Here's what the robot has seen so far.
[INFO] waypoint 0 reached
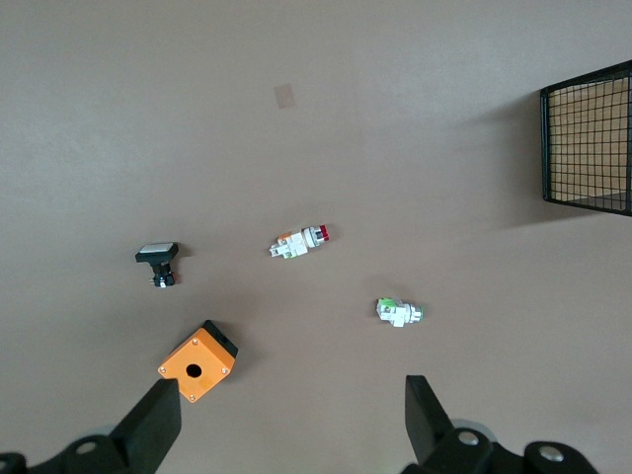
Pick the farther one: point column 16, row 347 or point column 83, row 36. point column 16, row 347
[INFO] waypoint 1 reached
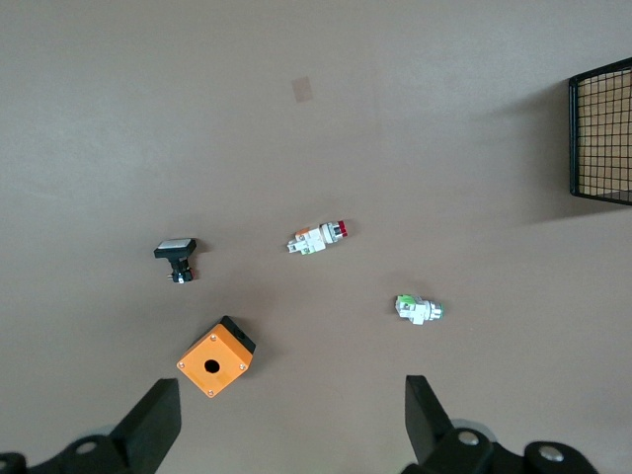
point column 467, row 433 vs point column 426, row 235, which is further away point column 426, row 235
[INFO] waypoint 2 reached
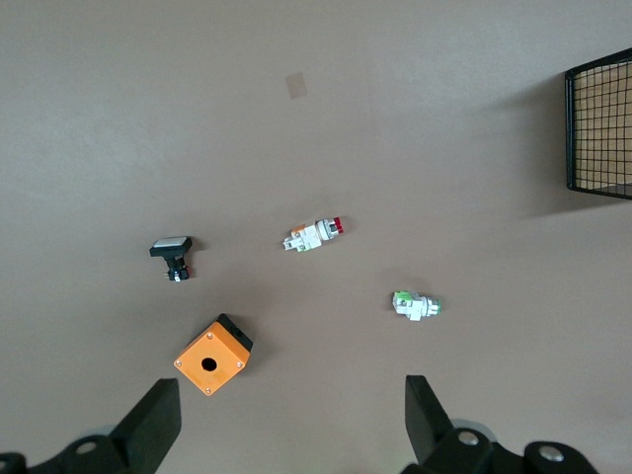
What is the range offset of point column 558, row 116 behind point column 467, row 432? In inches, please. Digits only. 16
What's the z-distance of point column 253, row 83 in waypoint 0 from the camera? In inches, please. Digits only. 20
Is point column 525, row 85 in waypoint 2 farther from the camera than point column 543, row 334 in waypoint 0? nope
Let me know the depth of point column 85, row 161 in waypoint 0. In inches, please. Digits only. 21
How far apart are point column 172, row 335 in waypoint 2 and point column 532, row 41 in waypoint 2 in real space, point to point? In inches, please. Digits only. 26
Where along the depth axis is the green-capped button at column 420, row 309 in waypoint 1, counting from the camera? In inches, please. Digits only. 21
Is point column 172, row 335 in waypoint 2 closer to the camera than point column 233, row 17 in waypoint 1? nope
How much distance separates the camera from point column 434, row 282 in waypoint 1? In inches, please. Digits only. 22
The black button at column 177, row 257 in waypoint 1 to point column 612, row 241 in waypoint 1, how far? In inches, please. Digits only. 24
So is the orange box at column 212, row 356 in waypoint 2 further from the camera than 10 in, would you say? yep
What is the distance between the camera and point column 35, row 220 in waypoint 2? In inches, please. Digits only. 22
